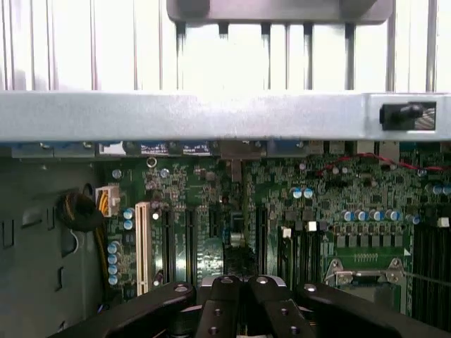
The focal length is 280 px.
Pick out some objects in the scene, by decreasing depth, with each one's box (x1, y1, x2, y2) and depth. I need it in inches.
green computer motherboard: [104, 142, 451, 315], 9.6 in
red wire: [317, 153, 447, 175], 9.5 in
black cable bundle: [56, 192, 104, 232], 7.3 in

